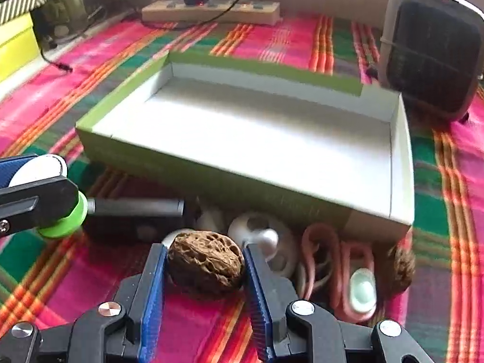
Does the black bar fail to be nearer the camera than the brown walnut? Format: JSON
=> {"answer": "yes"}
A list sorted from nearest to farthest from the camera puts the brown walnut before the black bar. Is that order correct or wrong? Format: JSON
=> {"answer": "correct"}
